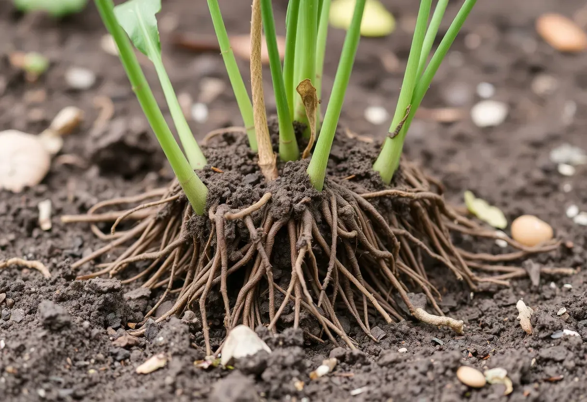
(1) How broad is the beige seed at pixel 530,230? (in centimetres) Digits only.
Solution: 1.9
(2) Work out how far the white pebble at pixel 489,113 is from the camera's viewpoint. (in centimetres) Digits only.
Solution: 51.1
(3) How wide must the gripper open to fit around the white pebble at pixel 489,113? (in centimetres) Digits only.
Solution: 1.5
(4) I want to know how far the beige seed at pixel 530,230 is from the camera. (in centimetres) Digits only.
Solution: 39.9
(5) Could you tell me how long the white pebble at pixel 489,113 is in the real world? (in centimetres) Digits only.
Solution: 2.1
